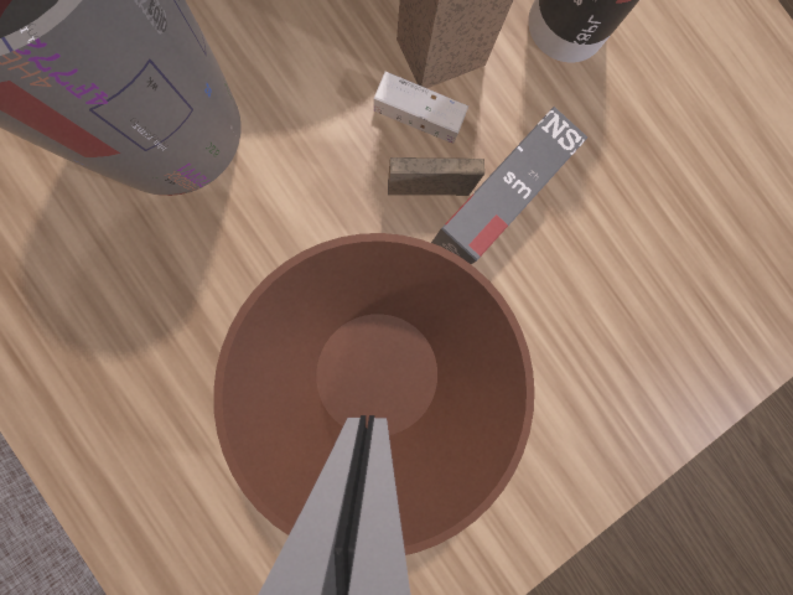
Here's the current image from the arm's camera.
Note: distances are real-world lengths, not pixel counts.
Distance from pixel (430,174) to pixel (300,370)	13 cm
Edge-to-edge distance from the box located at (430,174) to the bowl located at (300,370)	4 cm
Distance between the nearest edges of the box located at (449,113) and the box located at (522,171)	3 cm
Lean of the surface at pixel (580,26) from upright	0 degrees
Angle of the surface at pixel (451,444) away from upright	34 degrees
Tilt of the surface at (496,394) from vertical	34 degrees
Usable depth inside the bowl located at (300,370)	5 cm
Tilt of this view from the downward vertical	5 degrees
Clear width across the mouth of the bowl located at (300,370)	13 cm
